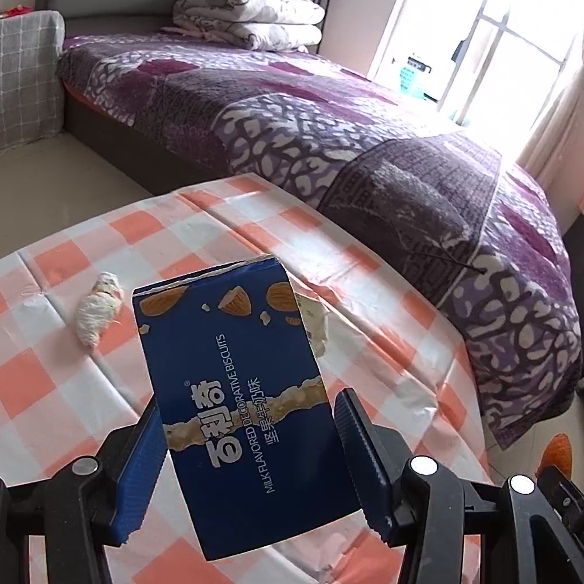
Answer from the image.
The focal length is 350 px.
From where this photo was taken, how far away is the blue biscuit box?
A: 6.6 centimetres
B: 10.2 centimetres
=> B: 10.2 centimetres
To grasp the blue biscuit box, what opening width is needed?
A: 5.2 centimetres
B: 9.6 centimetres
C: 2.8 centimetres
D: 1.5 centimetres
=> A: 5.2 centimetres
